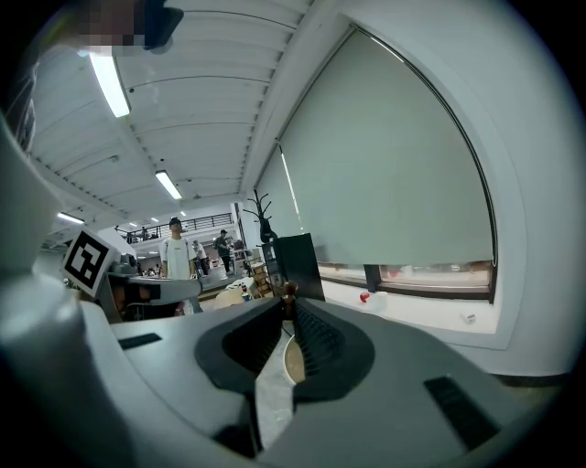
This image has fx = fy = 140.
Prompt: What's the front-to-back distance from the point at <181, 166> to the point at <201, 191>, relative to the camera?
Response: about 117 centimeters

